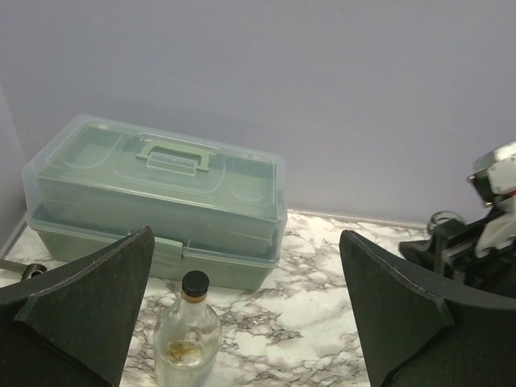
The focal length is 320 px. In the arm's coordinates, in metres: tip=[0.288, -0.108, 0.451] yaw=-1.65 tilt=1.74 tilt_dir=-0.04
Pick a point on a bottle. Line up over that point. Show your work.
Bottle: pixel (187, 330)
Where the gripper would land: below the image
Error right in the image ≈ -0.018 m
Error up in the image ≈ 0.086 m
Image right, in the arm's axes = (cos(yaw), sin(yaw)) = (cos(-1.65), sin(-1.65)) = (-0.079, -0.997)
Image up, in the arm's axes = (-sin(yaw), cos(yaw)) = (0.997, -0.079)
Move = error right × image right + error up × image up = -0.018 × (-0.079, -0.997) + 0.086 × (0.997, -0.079) = (0.087, 0.011) m
Goal = tip + move = (0.288, -0.108) + (0.087, 0.011) = (0.375, -0.097) m
Distance to move = √(0.087² + 0.011²) = 0.088 m
Lined up to begin with (within 0.02 m)? 0.088 ≥ 0.02, so no
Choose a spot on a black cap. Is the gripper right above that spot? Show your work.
Black cap: pixel (196, 281)
Where the gripper would land: below the image
Error right in the image ≈ -0.019 m
Error up in the image ≈ 0.097 m
Image right, in the arm's axes = (cos(yaw), sin(yaw)) = (cos(-1.65), sin(-1.65)) = (-0.079, -0.997)
Image up, in the arm's axes = (-sin(yaw), cos(yaw)) = (0.997, -0.079)
Move = error right × image right + error up × image up = -0.019 × (-0.079, -0.997) + 0.097 × (0.997, -0.079) = (0.098, 0.011) m
Goal = tip + move = (0.288, -0.108) + (0.098, 0.011) = (0.386, -0.097) m
Distance to move = √(0.098² + 0.011²) = 0.099 m
Lined up (within 0.02 m)? 0.099 ≥ 0.02, so no
